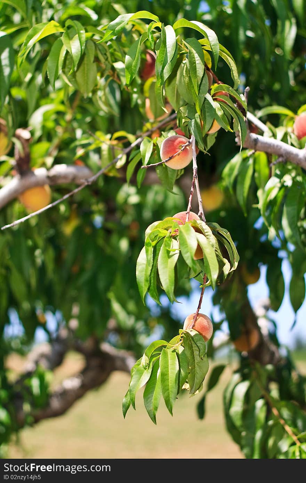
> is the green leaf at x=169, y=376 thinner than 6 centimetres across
yes
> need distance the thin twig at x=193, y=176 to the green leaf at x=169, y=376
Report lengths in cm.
44.7 centimetres
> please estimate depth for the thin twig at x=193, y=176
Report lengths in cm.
163.6 centimetres
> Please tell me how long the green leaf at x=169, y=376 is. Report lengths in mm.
144 millimetres
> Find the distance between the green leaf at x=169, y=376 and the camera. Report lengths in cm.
158.1 centimetres
